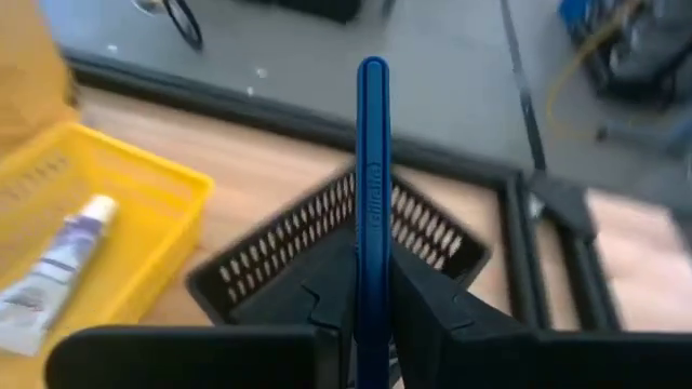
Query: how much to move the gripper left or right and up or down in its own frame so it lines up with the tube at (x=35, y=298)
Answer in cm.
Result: It's 18.7 cm left and 6.9 cm down in the gripper's frame.
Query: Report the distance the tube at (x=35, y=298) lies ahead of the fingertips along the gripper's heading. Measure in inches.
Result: About 2.8 in.
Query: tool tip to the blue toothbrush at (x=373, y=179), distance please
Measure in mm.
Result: That's about 26 mm.
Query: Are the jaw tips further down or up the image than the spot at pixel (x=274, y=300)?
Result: In the image, the jaw tips appear further up.
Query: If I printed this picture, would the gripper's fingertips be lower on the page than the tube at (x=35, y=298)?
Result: No.
